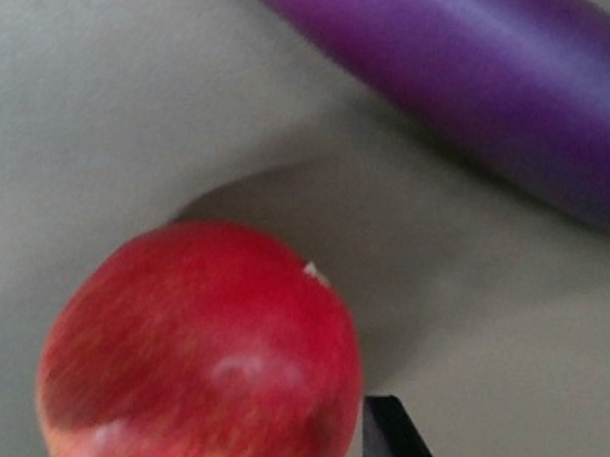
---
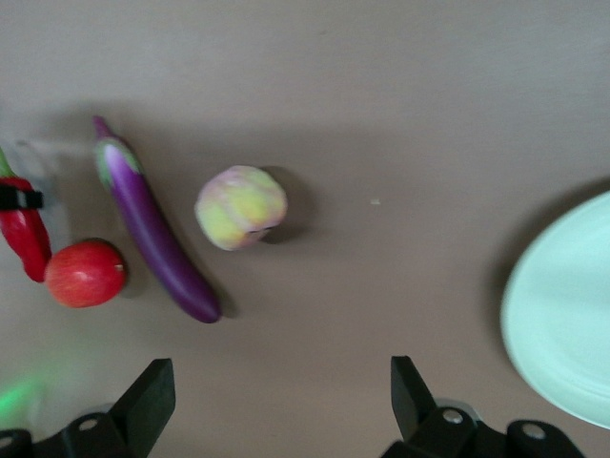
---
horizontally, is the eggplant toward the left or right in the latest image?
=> left
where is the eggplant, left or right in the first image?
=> right
